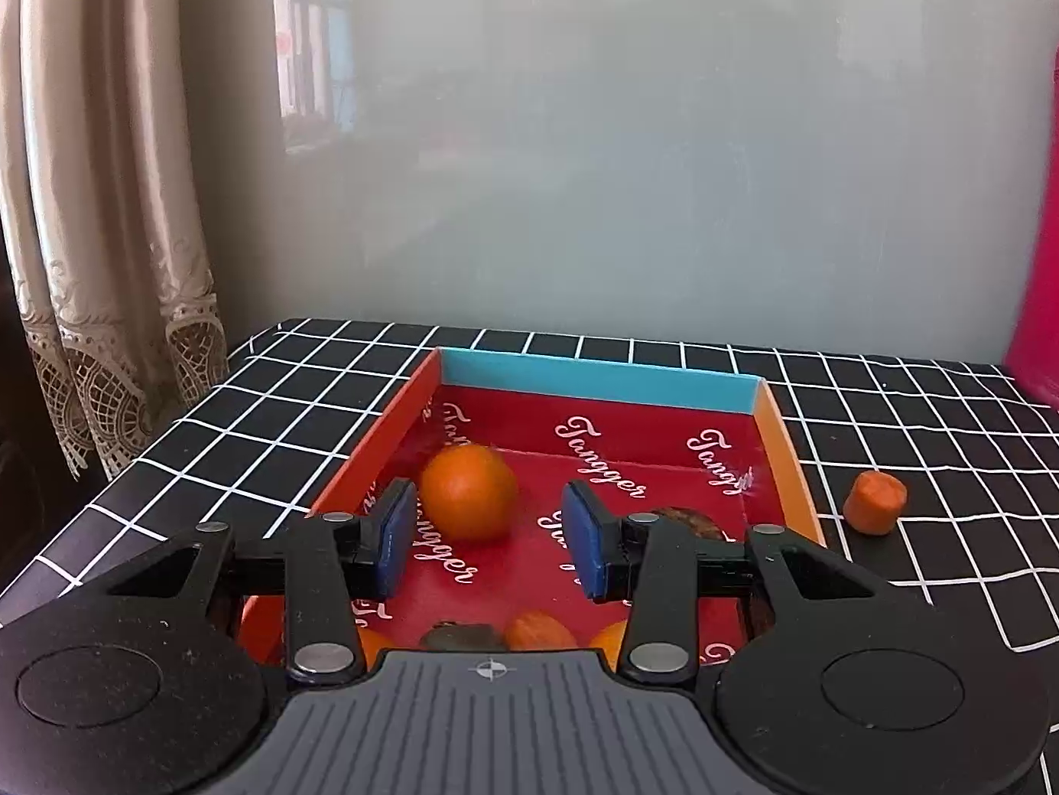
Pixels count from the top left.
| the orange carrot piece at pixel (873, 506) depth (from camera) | 0.22m |
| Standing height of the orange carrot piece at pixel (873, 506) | 0.02m |
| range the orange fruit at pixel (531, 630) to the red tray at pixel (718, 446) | 0.15m |
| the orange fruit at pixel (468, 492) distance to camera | 0.23m |
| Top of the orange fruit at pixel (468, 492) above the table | 0.04m |
